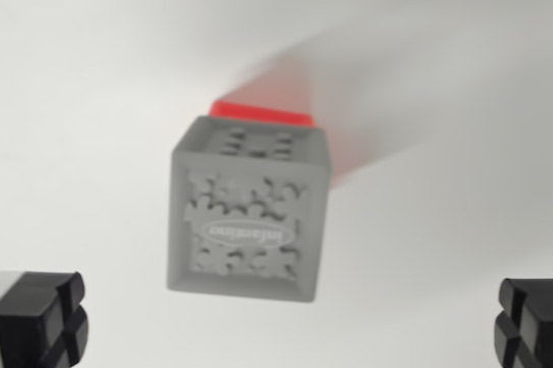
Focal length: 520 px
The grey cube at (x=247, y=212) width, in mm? Approximately 55 millimeters.
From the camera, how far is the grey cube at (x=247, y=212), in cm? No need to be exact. Approximately 19 centimeters.
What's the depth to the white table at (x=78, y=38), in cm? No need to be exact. Approximately 27 centimeters.
